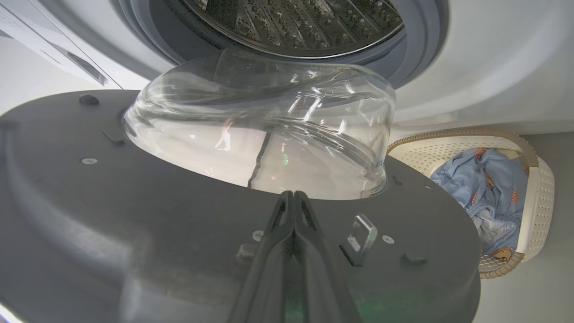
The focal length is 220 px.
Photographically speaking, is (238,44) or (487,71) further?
(238,44)

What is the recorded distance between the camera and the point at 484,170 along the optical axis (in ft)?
1.255

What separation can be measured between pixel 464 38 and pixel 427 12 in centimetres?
4.7

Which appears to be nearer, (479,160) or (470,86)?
(470,86)

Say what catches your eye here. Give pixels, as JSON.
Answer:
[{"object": "drum", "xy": [295, 22]}, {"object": "grey-blue gasket", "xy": [417, 54]}, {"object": "glass bowl", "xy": [260, 130]}]

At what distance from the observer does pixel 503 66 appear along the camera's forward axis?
0.626 feet

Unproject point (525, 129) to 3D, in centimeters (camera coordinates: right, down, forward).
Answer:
(34.4, -4.4, 30.3)

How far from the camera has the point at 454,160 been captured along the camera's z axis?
45.9cm

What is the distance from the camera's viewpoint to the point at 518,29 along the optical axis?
5.65 inches

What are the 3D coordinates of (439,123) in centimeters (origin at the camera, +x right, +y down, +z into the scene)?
(26.0, -6.2, 37.1)

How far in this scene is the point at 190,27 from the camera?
0.286m

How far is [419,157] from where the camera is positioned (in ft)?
1.669

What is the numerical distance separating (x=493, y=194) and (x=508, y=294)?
0.193 meters

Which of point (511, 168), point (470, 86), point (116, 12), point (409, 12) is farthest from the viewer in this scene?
point (511, 168)

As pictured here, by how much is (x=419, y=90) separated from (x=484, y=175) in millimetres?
231

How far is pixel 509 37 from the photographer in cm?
15.3

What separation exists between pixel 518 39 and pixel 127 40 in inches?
13.78

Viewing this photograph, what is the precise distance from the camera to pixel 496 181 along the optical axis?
0.360 metres
